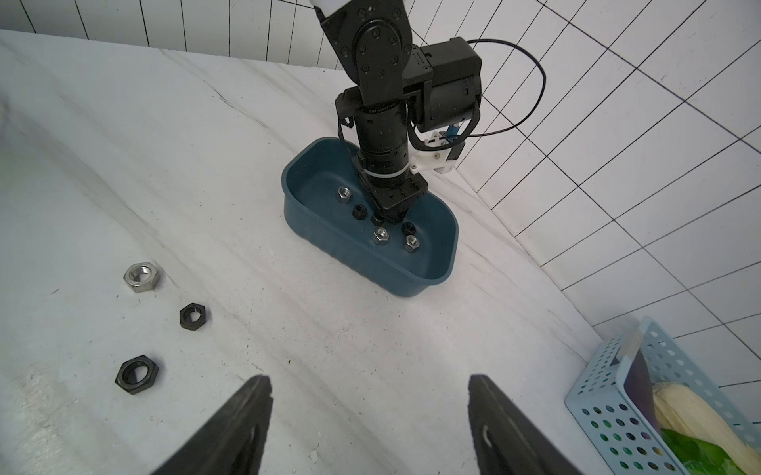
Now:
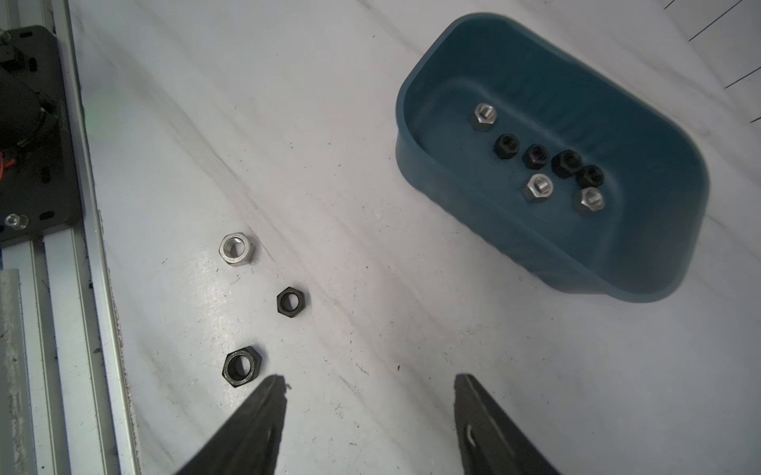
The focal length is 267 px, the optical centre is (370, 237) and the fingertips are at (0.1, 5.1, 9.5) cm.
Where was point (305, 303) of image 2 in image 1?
[206, 318]
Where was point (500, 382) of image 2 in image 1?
[368, 363]
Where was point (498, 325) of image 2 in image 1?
[364, 323]
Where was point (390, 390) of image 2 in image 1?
[282, 381]
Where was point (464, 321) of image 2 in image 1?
[339, 322]
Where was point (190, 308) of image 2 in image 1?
[81, 332]
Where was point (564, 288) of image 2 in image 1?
[403, 294]
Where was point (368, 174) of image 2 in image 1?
[263, 226]
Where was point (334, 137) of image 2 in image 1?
[236, 200]
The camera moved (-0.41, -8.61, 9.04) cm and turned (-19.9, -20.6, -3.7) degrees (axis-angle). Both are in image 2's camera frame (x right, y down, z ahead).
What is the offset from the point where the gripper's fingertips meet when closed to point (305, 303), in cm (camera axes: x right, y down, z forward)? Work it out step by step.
Match in image 1: (206, 318)
Lens distortion: small
Without the rotation = (206, 318) rotated by (19.9, 20.6, 3.7) degrees = (321, 212)
Parallax in y = 212 − 303 = -91 px
Pixels from centre = 212 − 237 = -25 px
Depth = (focal length × move down − pixels from centre × move ahead) / parallax = (267 × (-8.61) − (-25) × 9.04) / (-91) = (-2298.87 − (-226)) / (-91) = -2072.87 / (-91) = 22.8 cm
Right of the camera ≈ -5.5 cm
Down from the camera ≈ 5.2 cm
Offset = (right, down, depth) − fingertips = (-5.5, 5.2, 22.8) − (0.1, 5.1, 9.5) = (-5.6, 0.1, 13.3) cm
Between the fingers? no
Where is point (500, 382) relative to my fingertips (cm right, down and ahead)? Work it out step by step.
Match in image 1: (368, 363)
Lens distortion: small
Without the rotation = (368, 363) rotated by (19.9, 20.6, 3.7) degrees = (459, 268)
Parallax in y = 268 − 382 = -114 px
Pixels from centre = 268 − 237 = 31 px
Depth = (focal length × move down − pixels from centre × move ahead) / parallax = (267 × (-8.61) − 31 × 9.04) / (-114) = (-2298.87 − 280.24) / (-114) = -2579.11 / (-114) = 22.6 cm
Right of the camera ≈ 11.1 cm
Down from the camera ≈ 11.5 cm
Offset = (right, down, depth) − fingertips = (11.1, 11.5, 22.6) − (0.1, 5.1, 9.5) = (11.0, 6.4, 13.1) cm
Between the fingers? no
